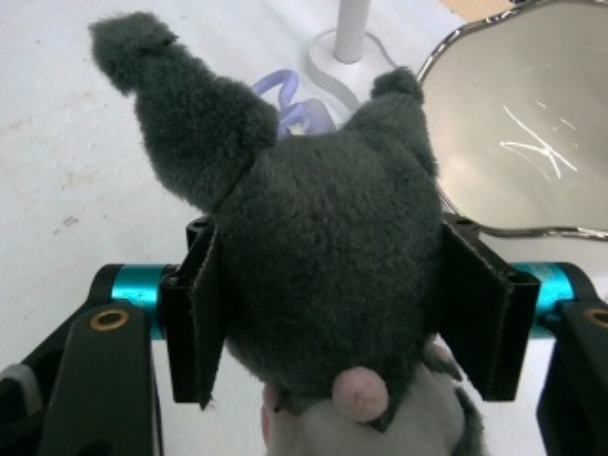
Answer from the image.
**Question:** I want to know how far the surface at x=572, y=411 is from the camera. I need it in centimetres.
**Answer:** 6.6 cm

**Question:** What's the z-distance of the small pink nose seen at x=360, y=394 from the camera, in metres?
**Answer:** 0.066 m

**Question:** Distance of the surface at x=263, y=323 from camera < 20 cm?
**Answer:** yes

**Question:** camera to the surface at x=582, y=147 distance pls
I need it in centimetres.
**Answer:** 23.2 cm

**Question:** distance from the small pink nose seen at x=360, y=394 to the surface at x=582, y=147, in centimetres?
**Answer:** 23.0 cm

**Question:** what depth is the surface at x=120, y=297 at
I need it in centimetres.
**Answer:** 7.5 cm

